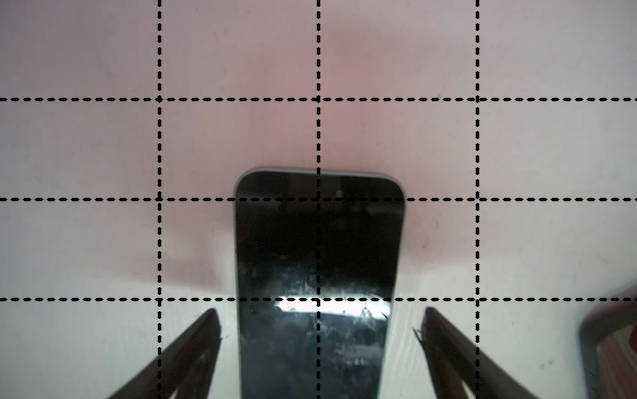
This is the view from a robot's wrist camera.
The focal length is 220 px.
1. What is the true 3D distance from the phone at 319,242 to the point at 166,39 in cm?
9.4 cm
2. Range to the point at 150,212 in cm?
9.6 cm
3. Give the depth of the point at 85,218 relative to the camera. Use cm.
9.4 cm
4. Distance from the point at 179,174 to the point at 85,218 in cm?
4.3 cm
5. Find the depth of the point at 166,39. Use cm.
8.2 cm
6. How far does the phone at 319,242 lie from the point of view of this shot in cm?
9.9 cm
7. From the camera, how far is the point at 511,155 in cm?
10.0 cm
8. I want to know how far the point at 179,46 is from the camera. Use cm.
8.3 cm
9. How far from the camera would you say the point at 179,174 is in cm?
9.3 cm
